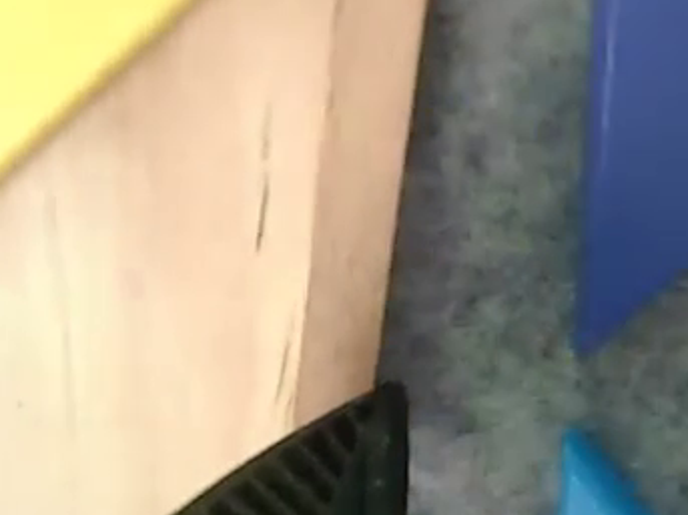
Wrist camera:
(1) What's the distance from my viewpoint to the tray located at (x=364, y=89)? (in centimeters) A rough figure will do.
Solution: 12
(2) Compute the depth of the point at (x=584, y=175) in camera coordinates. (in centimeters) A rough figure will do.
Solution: 11
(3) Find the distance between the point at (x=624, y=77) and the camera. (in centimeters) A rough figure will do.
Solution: 11
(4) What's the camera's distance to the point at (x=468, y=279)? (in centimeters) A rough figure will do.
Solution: 12
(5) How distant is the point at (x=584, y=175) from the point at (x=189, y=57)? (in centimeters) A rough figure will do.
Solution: 5
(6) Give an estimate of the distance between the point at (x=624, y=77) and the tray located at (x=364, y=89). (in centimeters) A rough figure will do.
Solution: 3
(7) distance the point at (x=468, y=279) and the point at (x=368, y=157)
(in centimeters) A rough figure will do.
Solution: 2
